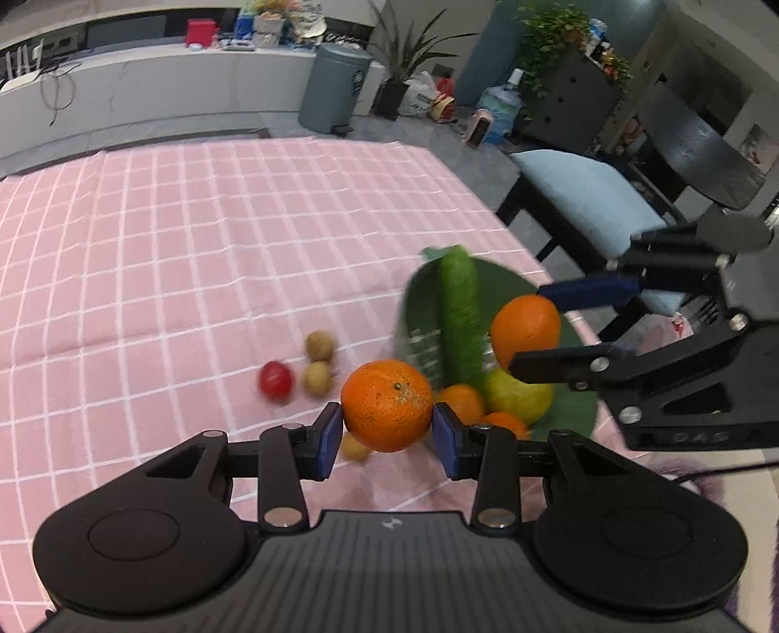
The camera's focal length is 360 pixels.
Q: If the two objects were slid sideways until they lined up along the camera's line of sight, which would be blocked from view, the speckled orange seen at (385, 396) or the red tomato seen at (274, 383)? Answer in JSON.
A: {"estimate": "the red tomato"}
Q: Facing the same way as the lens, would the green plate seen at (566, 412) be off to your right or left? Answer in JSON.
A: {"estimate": "right"}
